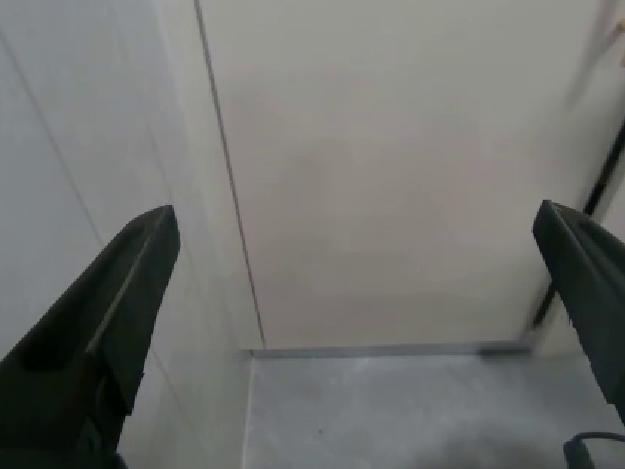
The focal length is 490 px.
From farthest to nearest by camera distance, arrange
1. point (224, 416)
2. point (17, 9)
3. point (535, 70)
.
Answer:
1. point (224, 416)
2. point (535, 70)
3. point (17, 9)

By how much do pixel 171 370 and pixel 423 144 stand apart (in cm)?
31.9

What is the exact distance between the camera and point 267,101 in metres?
0.459

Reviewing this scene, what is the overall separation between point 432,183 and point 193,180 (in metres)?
0.252

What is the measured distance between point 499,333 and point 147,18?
0.629 m

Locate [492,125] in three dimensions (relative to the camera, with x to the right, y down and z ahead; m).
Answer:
(0.177, -0.107, 0.473)

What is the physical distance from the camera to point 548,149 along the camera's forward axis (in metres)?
0.492

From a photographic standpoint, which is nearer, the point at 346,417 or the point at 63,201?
the point at 63,201

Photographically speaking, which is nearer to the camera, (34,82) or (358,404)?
(34,82)

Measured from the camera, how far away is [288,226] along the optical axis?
571 mm

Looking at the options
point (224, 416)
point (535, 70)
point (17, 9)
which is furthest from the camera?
point (224, 416)

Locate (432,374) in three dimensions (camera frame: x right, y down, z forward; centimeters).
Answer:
(20.7, 24.0, 82.3)

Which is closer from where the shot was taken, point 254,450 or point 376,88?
point 376,88

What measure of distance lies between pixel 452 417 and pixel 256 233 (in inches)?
17.98

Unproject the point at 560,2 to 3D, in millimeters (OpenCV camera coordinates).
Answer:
(201, -189, 390)

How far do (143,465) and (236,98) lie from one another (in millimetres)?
316

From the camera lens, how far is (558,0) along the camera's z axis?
0.389 m

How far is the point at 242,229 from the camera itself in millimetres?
575

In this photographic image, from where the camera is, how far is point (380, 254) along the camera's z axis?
60.8cm

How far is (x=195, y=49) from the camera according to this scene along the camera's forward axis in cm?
42.4

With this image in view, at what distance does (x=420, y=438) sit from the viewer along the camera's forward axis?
0.749 m

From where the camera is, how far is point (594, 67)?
0.428 m

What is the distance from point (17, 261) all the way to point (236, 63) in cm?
29.1
